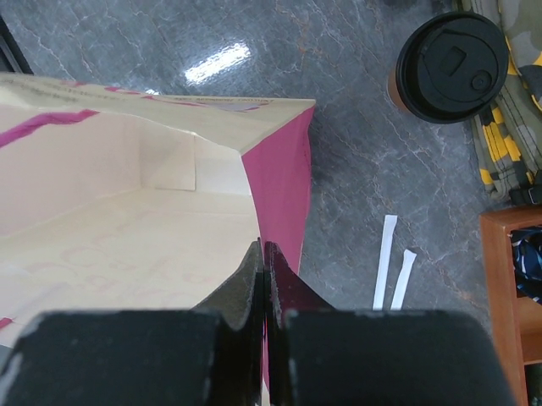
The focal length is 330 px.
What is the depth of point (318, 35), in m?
0.361
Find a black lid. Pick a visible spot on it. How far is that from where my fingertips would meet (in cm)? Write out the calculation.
Where the fingertips would meet: pixel (265, 250), depth ≈ 14.9 cm
Black lid: pixel (452, 63), depth ≈ 26.6 cm
Forward = object depth - fingertip depth = 26.6 - 14.9 = 11.7 cm
Right of the fingertips ≈ 15.1 cm
Down from the fingertips ≈ -13.4 cm
Total distance = sqrt(forward^2 + right^2 + down^2) = sqrt(11.7^2 + 15.1^2 + (-13.4)^2) = 23.3 cm
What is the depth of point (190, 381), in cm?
3.0
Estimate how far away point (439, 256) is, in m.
0.408
